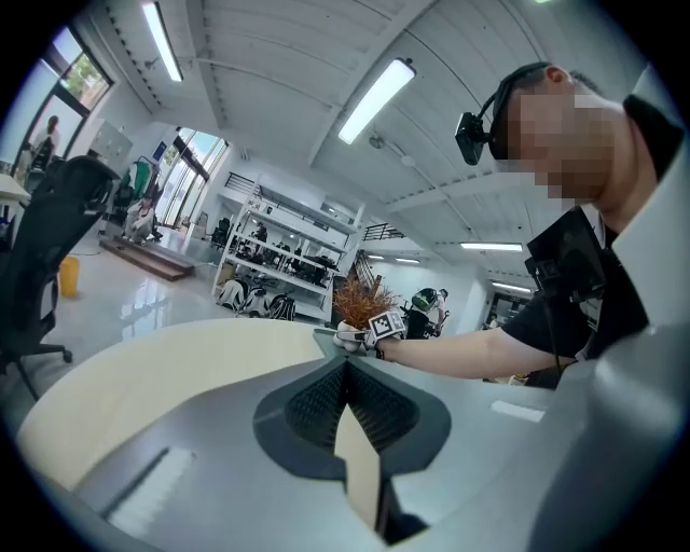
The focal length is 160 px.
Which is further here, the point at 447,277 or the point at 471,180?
the point at 447,277

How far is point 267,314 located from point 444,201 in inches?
136.22

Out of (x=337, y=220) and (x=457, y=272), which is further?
(x=457, y=272)

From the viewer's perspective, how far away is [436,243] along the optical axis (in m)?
4.303

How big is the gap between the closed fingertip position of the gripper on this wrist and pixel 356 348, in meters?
0.433

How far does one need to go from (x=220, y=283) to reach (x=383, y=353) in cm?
246.2

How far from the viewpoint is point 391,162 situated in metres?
2.168

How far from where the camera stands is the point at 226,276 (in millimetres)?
2042

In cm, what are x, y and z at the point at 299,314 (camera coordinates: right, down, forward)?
(-81.8, 71.1, 284.2)

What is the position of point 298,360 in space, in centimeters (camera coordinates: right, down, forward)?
(-11.3, 20.9, 36.2)

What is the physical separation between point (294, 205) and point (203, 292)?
2044 mm

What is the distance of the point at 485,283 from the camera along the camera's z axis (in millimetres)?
4191

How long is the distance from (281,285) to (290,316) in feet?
3.558

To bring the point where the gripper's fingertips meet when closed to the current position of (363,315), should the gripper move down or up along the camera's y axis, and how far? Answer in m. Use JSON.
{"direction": "down", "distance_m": 0.073}

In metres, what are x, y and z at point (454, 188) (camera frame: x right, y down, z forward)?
(1.640, -1.300, 1.982)

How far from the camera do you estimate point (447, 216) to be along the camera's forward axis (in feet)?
9.389

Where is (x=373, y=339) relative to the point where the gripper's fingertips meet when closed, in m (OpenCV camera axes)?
(0.078, 0.135, 0.346)

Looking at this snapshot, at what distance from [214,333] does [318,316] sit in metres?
2.644

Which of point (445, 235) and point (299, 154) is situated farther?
point (445, 235)

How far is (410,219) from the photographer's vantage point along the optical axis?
3.709m

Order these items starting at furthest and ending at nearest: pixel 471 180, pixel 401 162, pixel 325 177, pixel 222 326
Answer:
pixel 325 177 → pixel 401 162 → pixel 471 180 → pixel 222 326

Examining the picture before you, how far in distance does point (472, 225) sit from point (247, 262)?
4.164 m

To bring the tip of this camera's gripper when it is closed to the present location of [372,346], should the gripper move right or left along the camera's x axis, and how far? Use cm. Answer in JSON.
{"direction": "right", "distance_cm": 7.6}

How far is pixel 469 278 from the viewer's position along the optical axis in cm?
398.5

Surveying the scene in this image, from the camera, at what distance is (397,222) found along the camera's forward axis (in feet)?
12.231

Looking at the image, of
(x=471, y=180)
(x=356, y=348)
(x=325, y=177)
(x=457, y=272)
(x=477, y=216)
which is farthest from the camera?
(x=457, y=272)

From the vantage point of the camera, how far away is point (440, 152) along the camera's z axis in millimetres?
1607
